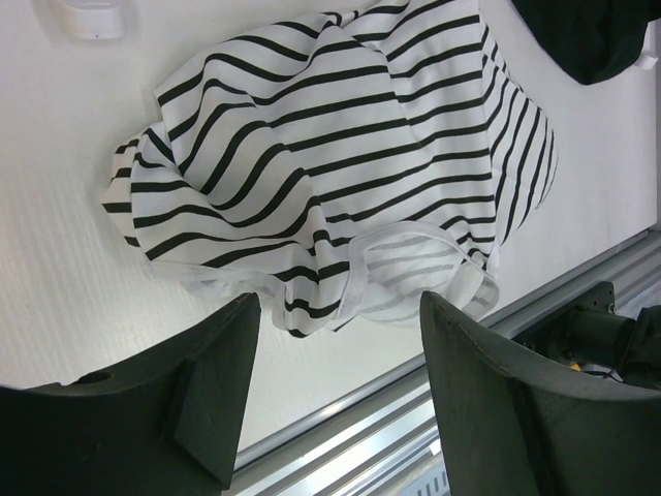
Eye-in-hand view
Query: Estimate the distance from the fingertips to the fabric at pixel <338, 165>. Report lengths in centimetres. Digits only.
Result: 13.8
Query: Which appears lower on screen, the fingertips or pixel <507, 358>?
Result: pixel <507, 358>
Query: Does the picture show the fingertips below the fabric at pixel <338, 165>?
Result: yes
